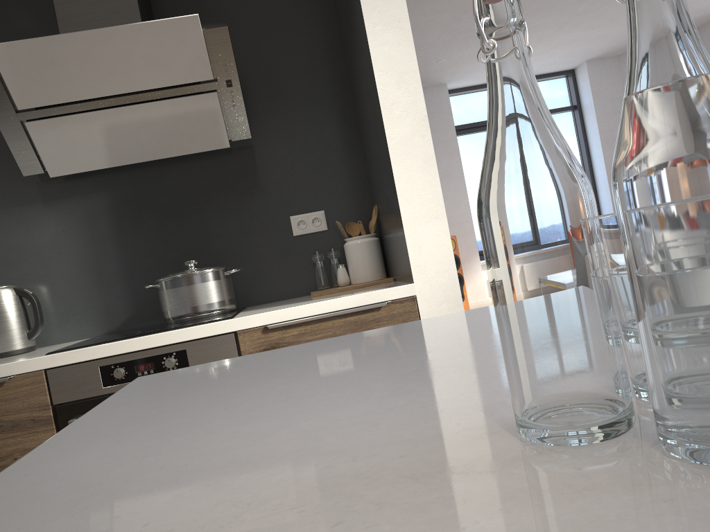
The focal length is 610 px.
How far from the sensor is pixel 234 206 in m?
2.57

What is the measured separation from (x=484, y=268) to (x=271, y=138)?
6.13 m

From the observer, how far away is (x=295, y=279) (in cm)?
259

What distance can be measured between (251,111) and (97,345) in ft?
3.80

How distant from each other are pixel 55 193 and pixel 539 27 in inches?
220

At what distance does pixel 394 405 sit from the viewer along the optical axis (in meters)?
0.48

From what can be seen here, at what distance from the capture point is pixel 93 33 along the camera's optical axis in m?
2.13

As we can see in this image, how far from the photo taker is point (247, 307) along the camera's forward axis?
2573 millimetres

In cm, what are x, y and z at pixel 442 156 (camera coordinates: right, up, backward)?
(116, 145, -812)

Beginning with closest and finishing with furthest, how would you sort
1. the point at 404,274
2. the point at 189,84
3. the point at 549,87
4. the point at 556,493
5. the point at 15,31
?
the point at 556,493
the point at 404,274
the point at 189,84
the point at 15,31
the point at 549,87

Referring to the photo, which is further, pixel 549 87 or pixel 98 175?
pixel 549 87

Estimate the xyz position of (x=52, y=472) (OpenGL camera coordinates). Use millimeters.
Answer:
(-235, -161, -478)

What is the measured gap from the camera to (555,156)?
326mm

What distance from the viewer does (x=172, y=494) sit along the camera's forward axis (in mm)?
372

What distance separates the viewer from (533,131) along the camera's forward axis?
0.33m

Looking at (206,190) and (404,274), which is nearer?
(404,274)

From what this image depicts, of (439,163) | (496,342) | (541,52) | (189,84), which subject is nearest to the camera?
(496,342)

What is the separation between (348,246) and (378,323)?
55 cm

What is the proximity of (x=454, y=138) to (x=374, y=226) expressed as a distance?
5972 millimetres

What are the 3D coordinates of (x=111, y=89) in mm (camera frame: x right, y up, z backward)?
(-894, 652, -2262)

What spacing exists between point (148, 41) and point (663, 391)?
226 centimetres

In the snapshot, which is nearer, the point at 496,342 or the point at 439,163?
the point at 496,342

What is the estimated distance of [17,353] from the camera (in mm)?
2282
